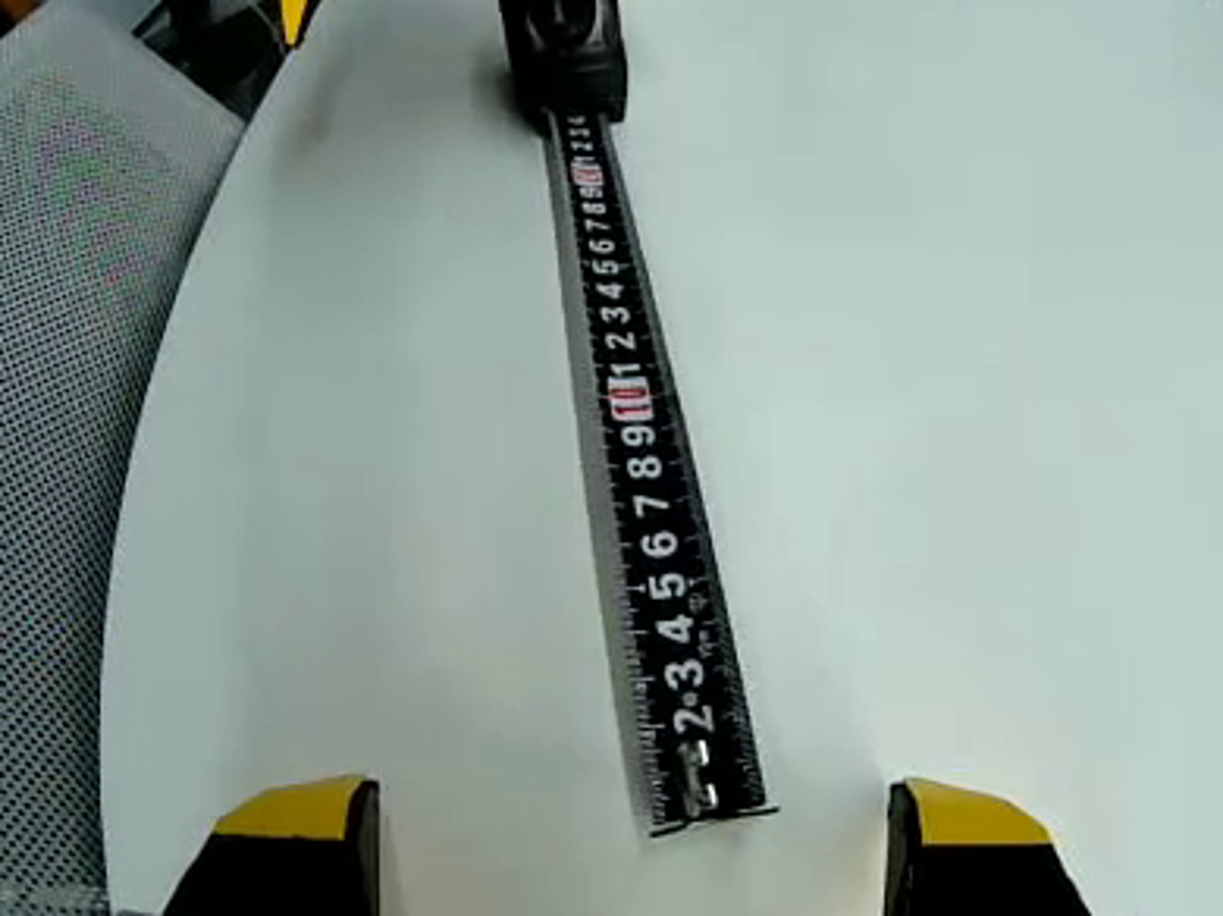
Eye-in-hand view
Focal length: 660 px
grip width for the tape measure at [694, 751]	1.0 inches
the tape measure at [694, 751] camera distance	5.1 inches
